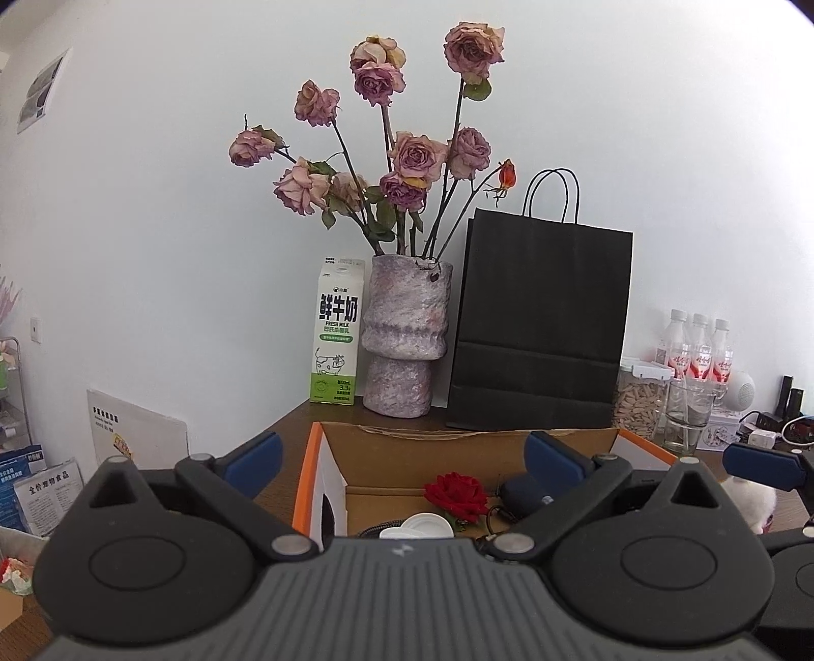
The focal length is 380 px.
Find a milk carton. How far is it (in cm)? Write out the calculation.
Location: (340, 288)
Opposite edges: (330, 402), (343, 258)
Size in pixels = √((343 − 330)² + (402 − 258)²) = 145 px
Physical size ≈ 23.2 cm
Distance from the camera = focal length × physical size ÷ size in pixels = 380 × 23.2 ÷ 145 = 60.8 cm
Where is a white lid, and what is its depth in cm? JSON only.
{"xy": [640, 368], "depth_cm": 50.2}
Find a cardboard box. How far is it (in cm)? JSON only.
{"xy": [362, 478], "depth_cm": 33.5}
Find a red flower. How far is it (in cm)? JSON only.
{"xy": [459, 494], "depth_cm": 30.2}
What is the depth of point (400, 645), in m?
0.037
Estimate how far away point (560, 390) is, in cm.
53.0
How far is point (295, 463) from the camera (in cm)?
38.4
